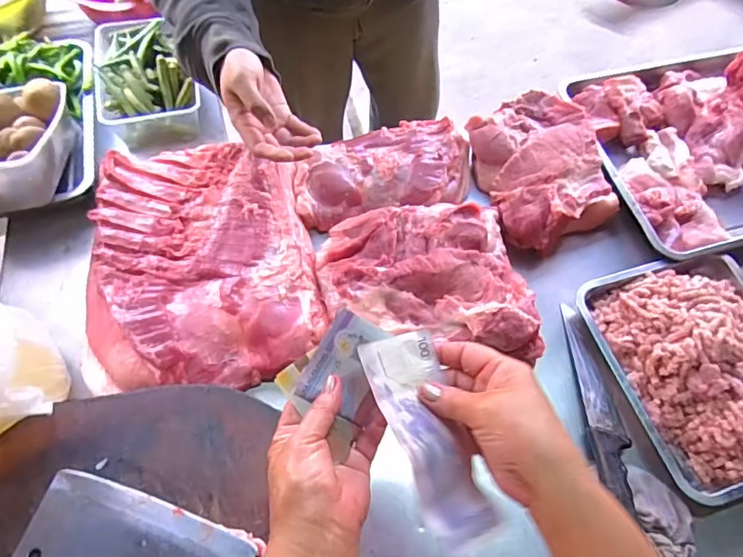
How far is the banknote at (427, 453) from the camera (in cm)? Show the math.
Endpoints: (391, 336), (468, 542)
True size ≈ 16.1 cm
Apparent size = sqrt((468 - 391)^2 + (542 - 336)^2) = 220 px
Focal length ≈ 500 px
Distance from the camera = focal length * true size / apparent size = 500 * 16.1 / 220 = 36.6 cm
